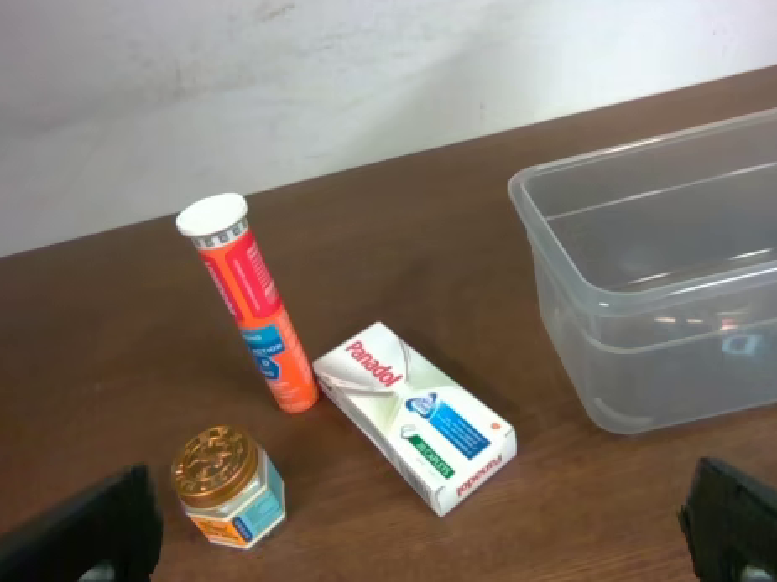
Q1. If the slim orange tube is the target, which direction of camera turn would correct the aim, right or left?
A1. left

Q2. Would tapping the slim orange tube from the right move it closer to the middle of the image?
A2. no

